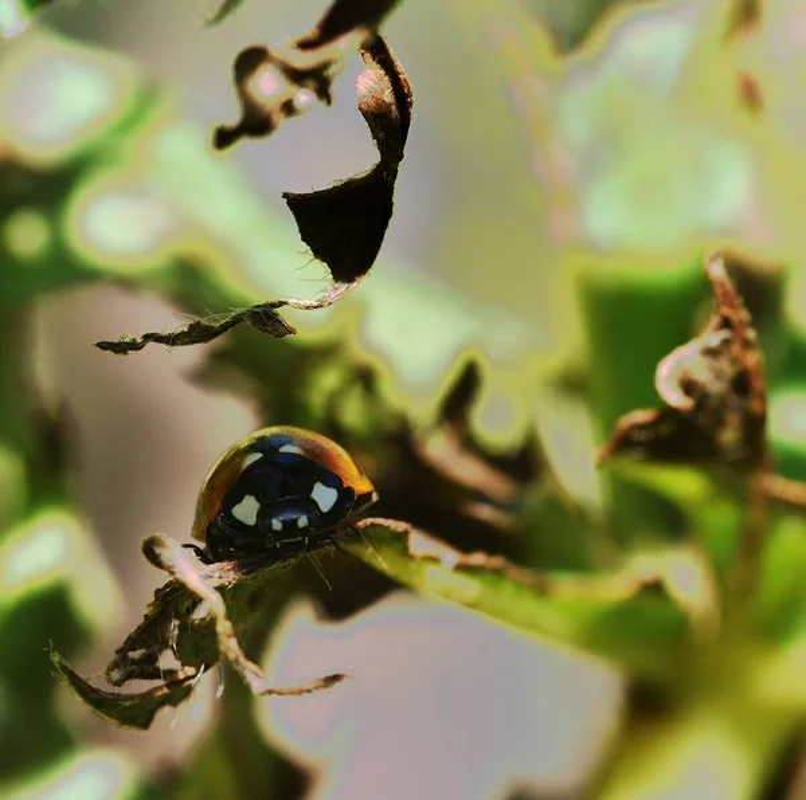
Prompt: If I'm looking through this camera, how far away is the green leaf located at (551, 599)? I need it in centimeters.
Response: Looks like 6.5 centimeters.

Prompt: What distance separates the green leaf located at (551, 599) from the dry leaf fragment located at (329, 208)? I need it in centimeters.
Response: Somewhere around 2.1 centimeters.

